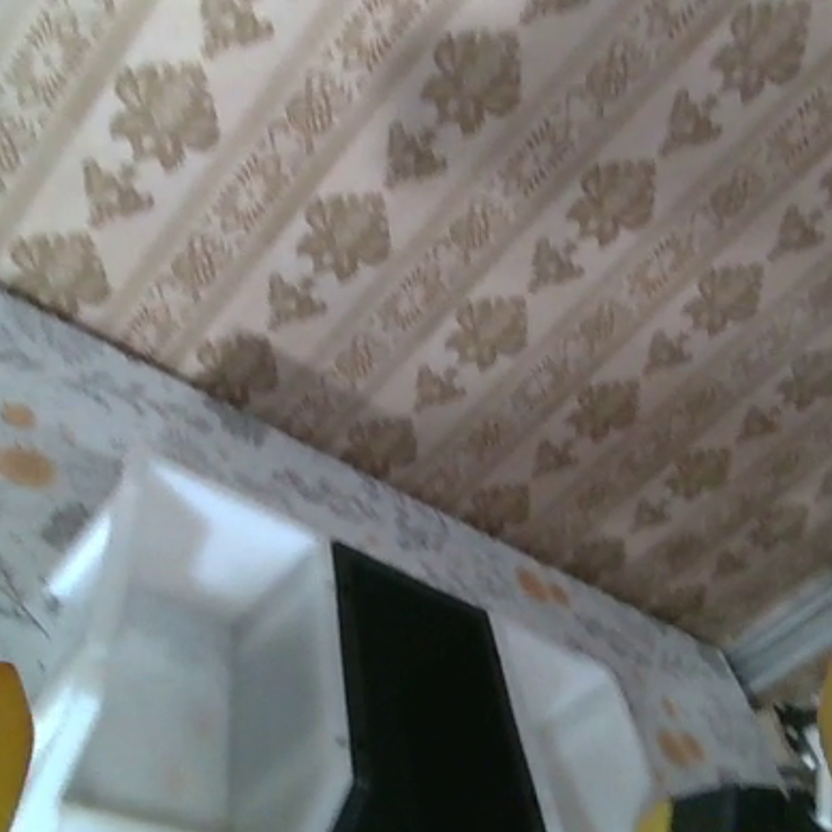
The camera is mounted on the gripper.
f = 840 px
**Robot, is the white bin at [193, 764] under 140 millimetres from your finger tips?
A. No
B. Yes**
A

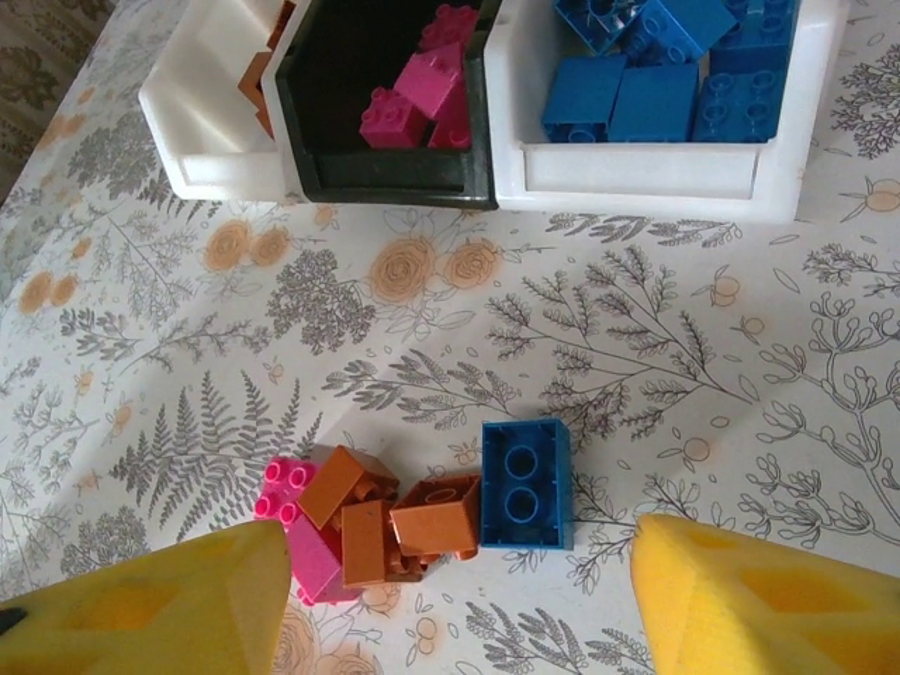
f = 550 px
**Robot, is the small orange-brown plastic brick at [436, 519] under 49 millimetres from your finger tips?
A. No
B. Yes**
A

